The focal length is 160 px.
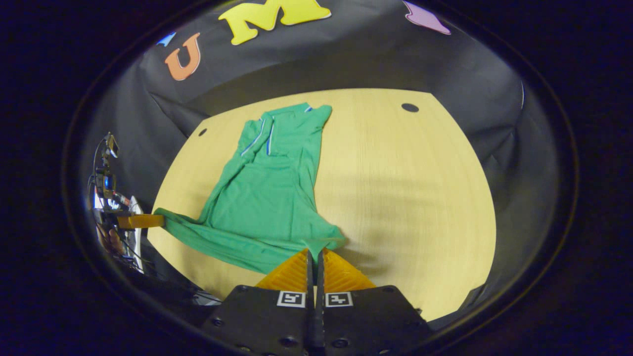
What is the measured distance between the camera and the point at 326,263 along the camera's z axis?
0.112 m

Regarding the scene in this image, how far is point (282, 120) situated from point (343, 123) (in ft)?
0.587

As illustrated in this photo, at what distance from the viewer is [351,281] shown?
0.083 m

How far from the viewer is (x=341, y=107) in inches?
16.53

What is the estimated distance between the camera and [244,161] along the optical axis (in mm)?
354

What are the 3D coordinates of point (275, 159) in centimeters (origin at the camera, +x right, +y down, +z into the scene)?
(-9.5, -5.6, 34.6)

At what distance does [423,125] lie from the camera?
0.320m

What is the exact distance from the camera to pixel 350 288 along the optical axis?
0.076 metres

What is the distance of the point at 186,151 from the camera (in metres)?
0.531

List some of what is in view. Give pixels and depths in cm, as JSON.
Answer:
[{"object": "table", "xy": [405, 198], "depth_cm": 24.2}, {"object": "shirt", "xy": [267, 193], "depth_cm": 30.3}]

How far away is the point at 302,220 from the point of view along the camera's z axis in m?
0.259

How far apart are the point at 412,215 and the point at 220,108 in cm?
86.5

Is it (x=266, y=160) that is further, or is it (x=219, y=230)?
(x=266, y=160)

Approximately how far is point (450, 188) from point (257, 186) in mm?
390

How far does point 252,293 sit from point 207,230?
10.82 inches

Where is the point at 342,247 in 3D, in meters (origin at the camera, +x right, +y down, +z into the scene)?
(0.040, 0.116, 0.225)

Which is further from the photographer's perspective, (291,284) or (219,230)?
(219,230)

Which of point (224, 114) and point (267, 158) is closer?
point (267, 158)
